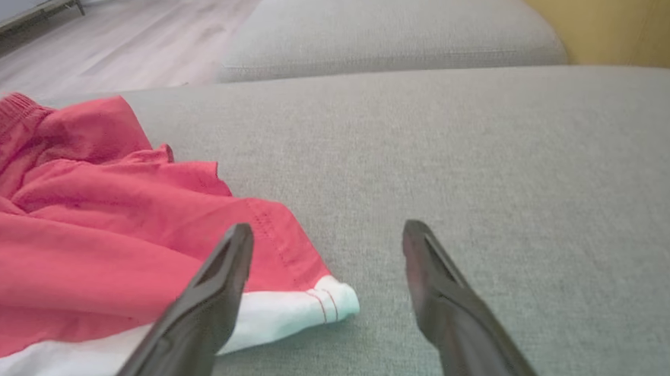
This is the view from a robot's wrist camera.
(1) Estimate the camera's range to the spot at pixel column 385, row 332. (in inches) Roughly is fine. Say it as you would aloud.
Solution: Seven inches
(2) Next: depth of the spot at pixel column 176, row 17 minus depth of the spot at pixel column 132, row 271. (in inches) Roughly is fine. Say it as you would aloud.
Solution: Eighty-two inches
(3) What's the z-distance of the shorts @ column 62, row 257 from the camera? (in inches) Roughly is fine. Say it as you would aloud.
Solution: Seven inches
